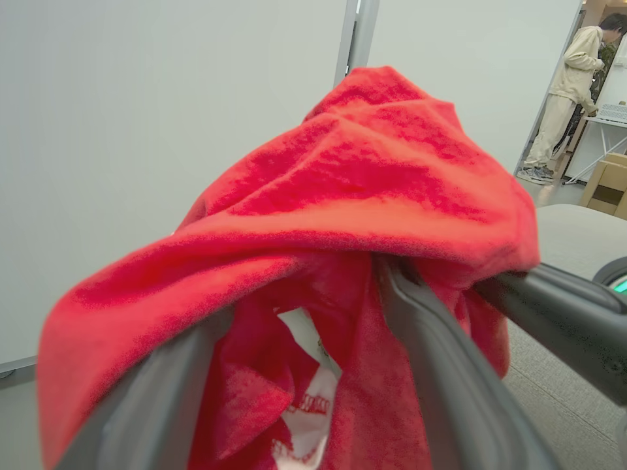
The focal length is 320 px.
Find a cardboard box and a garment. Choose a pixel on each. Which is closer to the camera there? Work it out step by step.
Cardboard box: pixel (616, 185), depth ≈ 218.6 cm
Garment: pixel (558, 108), depth ≈ 299.0 cm
Compare the depths: 218.6 < 299.0
Closer: cardboard box
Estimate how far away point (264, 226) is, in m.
0.079
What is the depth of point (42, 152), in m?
0.448
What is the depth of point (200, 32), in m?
0.491
